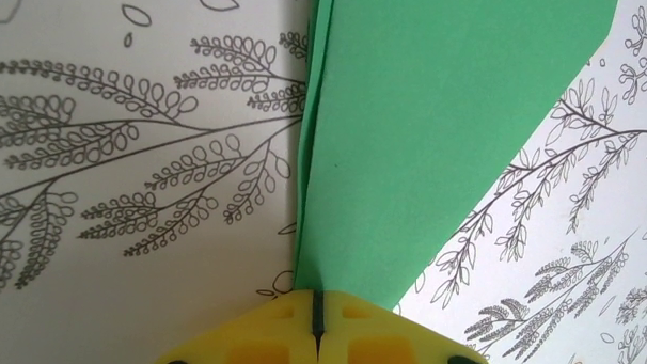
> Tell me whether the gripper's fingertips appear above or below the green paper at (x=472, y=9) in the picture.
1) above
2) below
2) below
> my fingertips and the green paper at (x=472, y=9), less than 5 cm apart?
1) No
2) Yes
1) No
